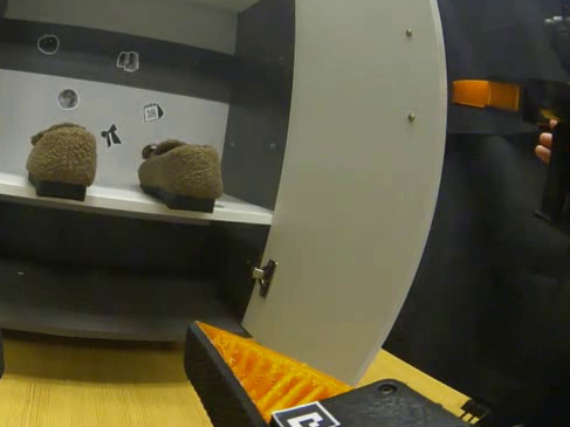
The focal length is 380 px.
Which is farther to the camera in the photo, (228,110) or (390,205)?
(228,110)

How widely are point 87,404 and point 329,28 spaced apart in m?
0.737

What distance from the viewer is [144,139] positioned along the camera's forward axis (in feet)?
2.342

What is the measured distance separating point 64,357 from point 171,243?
1.177 feet

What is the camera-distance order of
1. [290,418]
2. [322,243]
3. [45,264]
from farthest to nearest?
[45,264], [322,243], [290,418]

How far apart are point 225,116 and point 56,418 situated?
2.426 feet

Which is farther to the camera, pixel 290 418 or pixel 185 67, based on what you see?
pixel 185 67

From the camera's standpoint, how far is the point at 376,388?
103 millimetres

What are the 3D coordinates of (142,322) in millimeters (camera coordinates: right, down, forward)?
(-217, 209, 563)

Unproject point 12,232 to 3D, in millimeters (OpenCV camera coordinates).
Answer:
(-530, 58, 598)

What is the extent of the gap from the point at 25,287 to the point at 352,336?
52.4 cm

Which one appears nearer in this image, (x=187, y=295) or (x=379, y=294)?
(x=379, y=294)

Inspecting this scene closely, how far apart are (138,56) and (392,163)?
56.1 cm

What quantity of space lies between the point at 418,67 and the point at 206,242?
62.5 cm

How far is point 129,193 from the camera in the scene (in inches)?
19.07

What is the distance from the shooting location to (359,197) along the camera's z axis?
0.434 meters

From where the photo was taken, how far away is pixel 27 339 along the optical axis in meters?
0.559

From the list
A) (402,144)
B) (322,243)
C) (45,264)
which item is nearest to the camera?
(402,144)

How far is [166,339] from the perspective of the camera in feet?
1.815

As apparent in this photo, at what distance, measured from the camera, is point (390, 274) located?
39.0cm

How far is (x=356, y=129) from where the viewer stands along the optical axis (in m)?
0.437

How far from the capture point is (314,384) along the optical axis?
117mm

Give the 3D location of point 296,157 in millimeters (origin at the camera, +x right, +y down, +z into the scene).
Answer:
(19, -89, 540)
